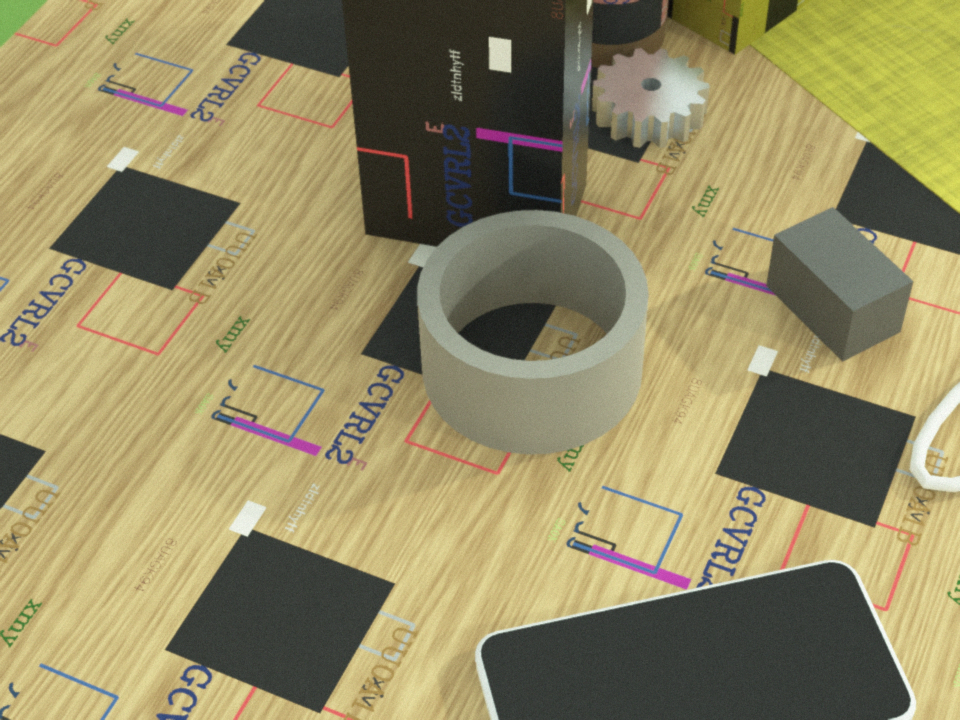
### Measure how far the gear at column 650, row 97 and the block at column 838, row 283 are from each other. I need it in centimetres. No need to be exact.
Around 16 centimetres.

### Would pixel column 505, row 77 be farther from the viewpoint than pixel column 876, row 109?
No

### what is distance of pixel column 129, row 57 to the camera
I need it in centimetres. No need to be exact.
Close to 87 centimetres.

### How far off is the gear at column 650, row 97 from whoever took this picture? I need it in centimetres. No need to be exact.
Close to 81 centimetres.

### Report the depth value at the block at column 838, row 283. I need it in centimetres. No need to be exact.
71 centimetres or so.

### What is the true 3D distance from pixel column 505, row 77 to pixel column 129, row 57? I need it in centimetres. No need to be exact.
Just about 27 centimetres.

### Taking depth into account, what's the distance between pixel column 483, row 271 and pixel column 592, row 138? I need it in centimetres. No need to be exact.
Estimated: 13 centimetres.

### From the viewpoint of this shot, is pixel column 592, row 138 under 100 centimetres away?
Yes

